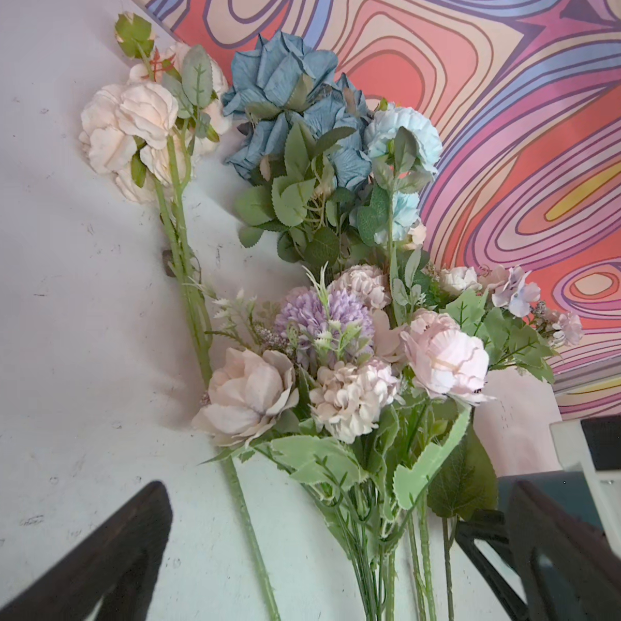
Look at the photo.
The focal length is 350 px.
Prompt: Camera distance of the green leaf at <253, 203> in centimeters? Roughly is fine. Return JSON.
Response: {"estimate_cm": 28}

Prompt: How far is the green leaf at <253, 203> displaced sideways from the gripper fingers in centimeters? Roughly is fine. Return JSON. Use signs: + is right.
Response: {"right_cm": -6}

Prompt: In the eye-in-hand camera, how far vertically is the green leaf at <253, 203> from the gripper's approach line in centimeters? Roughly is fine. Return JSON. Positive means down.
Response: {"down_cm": -3}

